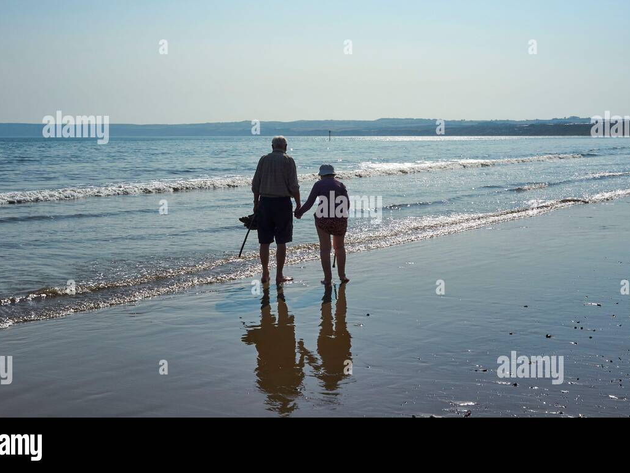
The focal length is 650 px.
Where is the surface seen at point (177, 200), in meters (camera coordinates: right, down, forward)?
(-4.23, -1.11, 20.39)

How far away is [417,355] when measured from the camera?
5.46 meters

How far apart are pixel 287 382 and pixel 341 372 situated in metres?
0.45

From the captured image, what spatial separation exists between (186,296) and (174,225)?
6546 mm

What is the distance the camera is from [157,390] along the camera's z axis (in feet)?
15.8

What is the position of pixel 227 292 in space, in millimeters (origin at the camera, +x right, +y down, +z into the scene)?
(-1082, 701, 8208)

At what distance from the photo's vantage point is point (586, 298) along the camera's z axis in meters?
7.22

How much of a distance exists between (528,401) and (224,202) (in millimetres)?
15706

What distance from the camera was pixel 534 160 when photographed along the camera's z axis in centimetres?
4431

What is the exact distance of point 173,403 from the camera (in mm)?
4537

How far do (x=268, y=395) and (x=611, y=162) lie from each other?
41656mm

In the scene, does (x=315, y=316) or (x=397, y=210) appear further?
(x=397, y=210)

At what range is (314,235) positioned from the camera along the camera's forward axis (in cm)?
1289

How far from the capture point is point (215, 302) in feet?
25.2

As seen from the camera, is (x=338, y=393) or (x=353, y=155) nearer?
(x=338, y=393)

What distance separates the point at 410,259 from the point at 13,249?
6610 millimetres

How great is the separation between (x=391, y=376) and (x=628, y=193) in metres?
18.9

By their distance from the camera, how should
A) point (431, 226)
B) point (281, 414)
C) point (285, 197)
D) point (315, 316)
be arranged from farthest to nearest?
point (431, 226) → point (285, 197) → point (315, 316) → point (281, 414)

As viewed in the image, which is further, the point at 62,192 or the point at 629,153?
the point at 629,153

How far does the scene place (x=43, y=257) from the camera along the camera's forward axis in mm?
10492

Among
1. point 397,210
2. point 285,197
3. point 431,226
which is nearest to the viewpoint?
point 285,197

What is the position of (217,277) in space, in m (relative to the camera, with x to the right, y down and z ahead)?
(-1.35, 0.57, 9.14)
